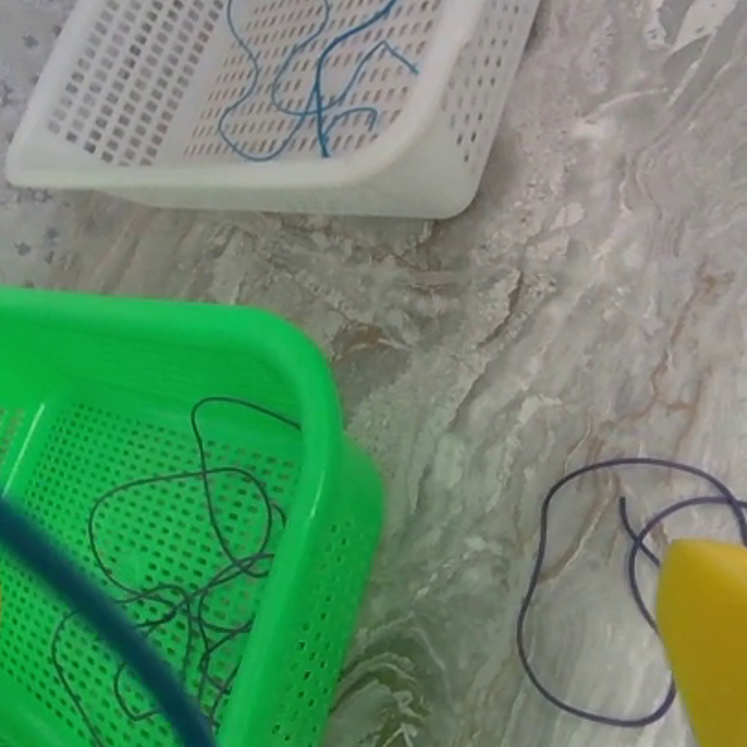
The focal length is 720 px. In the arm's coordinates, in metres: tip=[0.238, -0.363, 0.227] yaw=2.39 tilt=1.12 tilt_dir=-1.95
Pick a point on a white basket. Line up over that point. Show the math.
White basket: pixel (249, 179)
Spot straight below the gripper: (709, 683)
Gap right in the picture ≈ -0.107 m
Gap up in the picture ≈ 0.191 m
Picture right, in the arm's axes = (cos(yaw), sin(yaw)) = (cos(2.39), sin(2.39)) = (-0.731, 0.683)
Picture up, in the arm's axes = (-sin(yaw), cos(yaw)) = (-0.683, -0.731)
Move = gap right × picture right + gap up × picture up = -0.107 × (-0.731, 0.683) + 0.191 × (-0.683, -0.731) = (-0.052, -0.213) m
Target = tip + move = (0.238, -0.363) + (-0.052, -0.213) = (0.186, -0.576) m
Distance to move = √((-0.052)² + (-0.213)²) = 0.219 m
Lined up before the move (within 0.02 m)? 0.219 ≥ 0.02, so no
